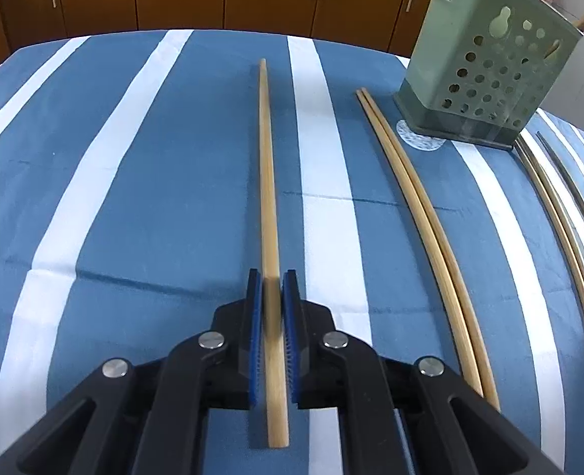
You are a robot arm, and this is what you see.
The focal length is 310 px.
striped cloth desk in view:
true
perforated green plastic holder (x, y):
<488, 70>
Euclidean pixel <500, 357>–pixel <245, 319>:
134 millimeters
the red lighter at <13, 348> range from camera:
not visible
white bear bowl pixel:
no white bear bowl in this image
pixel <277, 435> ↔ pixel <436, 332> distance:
84 millimeters
